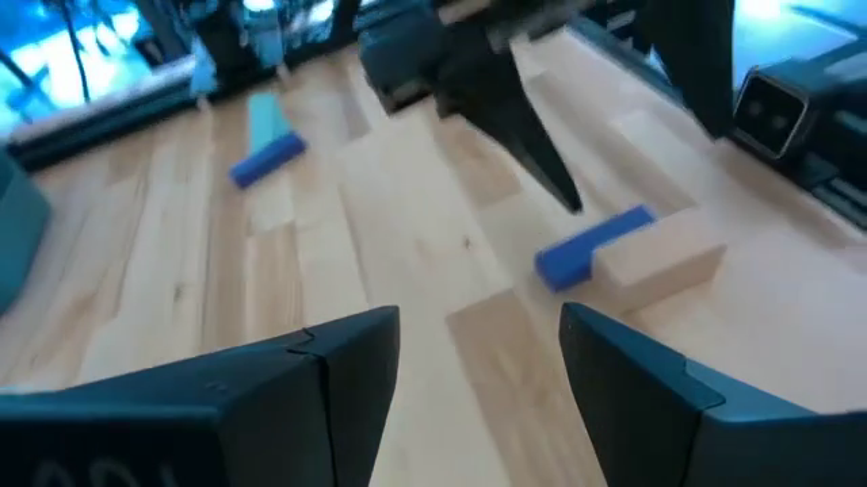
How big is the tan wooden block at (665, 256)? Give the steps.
Real span ≈ 6.7 cm
Edges: (600, 284), (718, 235)
Span in the image = √((718 - 600)² + (284 - 235)²) = 128 px
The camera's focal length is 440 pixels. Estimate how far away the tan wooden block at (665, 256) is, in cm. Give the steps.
Distance from the camera = focal length × real span / span in the image = 440 × 6.7 / 128 = 23.0 cm
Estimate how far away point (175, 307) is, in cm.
33.6
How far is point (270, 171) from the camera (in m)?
0.422
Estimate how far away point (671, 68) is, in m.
0.209
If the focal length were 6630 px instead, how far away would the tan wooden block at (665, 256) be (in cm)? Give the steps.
Distance from the camera = focal length × real span / span in the image = 6630 × 6.7 / 128 = 347.0 cm
